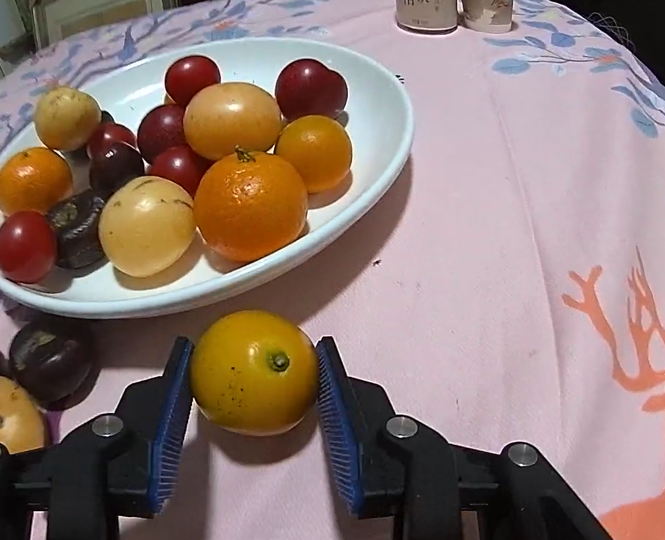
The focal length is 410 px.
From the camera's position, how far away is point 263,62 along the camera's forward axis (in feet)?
0.918

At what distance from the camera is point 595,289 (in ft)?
0.460

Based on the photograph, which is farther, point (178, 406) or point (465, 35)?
point (465, 35)

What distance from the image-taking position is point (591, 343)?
0.418 ft

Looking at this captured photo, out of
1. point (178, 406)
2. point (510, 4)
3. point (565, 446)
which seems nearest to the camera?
point (178, 406)

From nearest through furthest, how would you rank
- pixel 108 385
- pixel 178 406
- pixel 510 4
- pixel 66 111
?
1. pixel 178 406
2. pixel 108 385
3. pixel 66 111
4. pixel 510 4

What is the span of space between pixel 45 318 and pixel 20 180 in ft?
0.273

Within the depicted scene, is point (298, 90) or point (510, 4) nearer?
point (298, 90)

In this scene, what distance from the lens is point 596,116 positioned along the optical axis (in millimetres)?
230

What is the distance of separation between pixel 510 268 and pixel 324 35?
315 millimetres

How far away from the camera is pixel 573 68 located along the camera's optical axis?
287mm

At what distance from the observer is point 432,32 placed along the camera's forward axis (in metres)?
0.364

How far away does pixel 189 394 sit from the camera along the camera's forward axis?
10.1 cm

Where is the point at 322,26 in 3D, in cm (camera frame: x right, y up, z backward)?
(-0.1, 25.2, -37.9)

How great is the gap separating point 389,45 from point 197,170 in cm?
26.0

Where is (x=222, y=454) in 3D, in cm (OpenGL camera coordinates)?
(-3.4, -6.2, -12.5)

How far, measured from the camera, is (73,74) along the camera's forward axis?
0.381 m

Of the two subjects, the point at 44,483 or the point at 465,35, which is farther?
the point at 465,35

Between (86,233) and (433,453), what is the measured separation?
162 mm

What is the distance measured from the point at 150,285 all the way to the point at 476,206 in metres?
0.155

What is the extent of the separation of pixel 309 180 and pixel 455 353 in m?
0.094

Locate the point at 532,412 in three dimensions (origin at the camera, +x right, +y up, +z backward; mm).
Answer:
(67, -47, -119)

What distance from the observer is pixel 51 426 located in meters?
0.128
